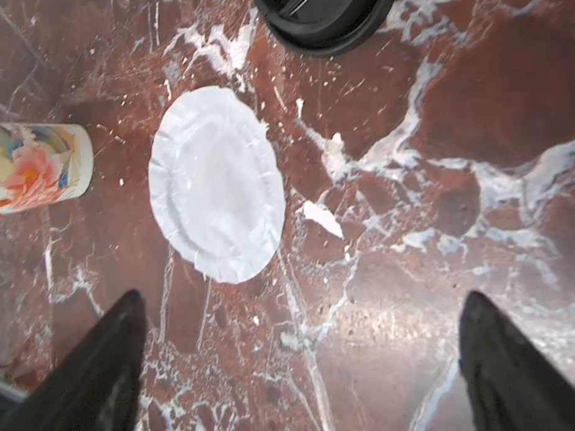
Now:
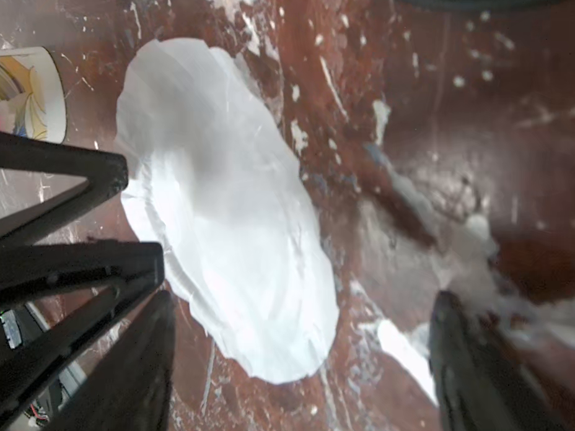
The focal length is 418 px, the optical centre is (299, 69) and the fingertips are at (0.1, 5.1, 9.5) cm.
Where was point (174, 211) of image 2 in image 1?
[186, 200]
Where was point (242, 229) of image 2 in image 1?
[233, 186]
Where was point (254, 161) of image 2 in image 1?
[241, 145]
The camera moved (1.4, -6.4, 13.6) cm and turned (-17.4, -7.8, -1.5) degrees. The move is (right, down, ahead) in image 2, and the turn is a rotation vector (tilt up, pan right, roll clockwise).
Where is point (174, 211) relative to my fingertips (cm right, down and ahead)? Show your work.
Same point in image 1: (186, 200)
Lens distortion: small
With the camera's turn undone = (186, 200) rotated by (17.4, 7.8, 1.5) degrees = (248, 65)
Disparity in y = 65 - 211 = -146 px
Pixels from centre = 65 - 69 = -4 px
Depth = (focal length · move down - pixels from centre · move ahead) / disparity = (418 · (-6.4) - (-4) · 13.6) / (-146) = (-2675.2 - (-54.4)) / (-146) = -2620.8 / (-146) = 18.0 cm
Right of the camera ≈ -5.4 cm
Down from the camera ≈ 5.7 cm
Offset = (right, down, depth) - fingertips = (-5.4, 5.7, 18.0) - (0.1, 5.1, 9.5) = (-5.5, 0.6, 8.5) cm
Between the fingers? no
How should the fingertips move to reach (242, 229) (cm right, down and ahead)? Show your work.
Same point in image 1: (233, 186)
Lens distortion: small
With the camera's turn undone = (233, 186) rotated by (17.4, 7.8, 1.5) degrees = (291, 54)
Disparity in y = 54 - 229 = -175 px
Pixels from centre = 54 - 69 = -15 px
Depth = (focal length · move down - pixels from centre · move ahead) / disparity = (418 · (-6.4) - (-15) · 13.6) / (-175) = (-2675.2 - (-204)) / (-175) = -2471.2 / (-175) = 14.1 cm
Right of the camera ≈ -1.9 cm
Down from the camera ≈ 5.1 cm
Offset = (right, down, depth) - fingertips = (-1.9, 5.1, 14.1) - (0.1, 5.1, 9.5) = (-2.0, 0.0, 4.6) cm
Between the fingers? no
